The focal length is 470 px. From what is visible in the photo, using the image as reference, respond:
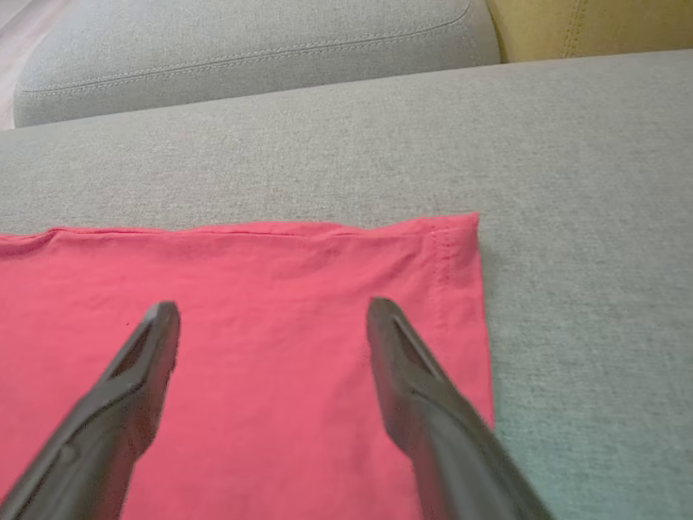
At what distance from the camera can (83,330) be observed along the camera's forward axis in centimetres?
17.7

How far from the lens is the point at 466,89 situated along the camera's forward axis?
0.298 m

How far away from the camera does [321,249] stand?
0.639ft

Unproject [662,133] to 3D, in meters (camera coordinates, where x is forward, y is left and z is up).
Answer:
(0.244, -0.147, 0.059)

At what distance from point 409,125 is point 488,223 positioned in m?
0.088

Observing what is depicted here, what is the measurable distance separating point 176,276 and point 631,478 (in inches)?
6.67

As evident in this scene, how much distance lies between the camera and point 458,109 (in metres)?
0.278

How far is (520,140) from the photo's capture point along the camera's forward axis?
0.246m

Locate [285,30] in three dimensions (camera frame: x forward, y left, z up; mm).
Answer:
(466, 61, 228)

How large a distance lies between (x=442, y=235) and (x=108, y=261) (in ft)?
0.484

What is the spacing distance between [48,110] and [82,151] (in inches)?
10.41

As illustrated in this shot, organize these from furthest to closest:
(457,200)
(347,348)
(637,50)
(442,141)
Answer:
(637,50) > (442,141) > (457,200) > (347,348)

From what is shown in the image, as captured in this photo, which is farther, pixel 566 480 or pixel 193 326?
pixel 193 326

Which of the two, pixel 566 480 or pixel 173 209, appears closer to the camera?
pixel 566 480

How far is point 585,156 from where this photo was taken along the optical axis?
0.767 feet

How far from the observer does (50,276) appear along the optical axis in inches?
7.83

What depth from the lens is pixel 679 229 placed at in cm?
19.8

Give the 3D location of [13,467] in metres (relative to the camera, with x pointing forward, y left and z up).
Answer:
(0.141, 0.115, -0.072)

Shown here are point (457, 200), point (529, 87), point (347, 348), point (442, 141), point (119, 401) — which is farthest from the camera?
point (529, 87)

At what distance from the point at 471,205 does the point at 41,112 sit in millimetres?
499

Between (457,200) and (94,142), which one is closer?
(457,200)

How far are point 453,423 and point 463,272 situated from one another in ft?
0.366

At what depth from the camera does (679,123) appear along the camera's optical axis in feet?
0.822
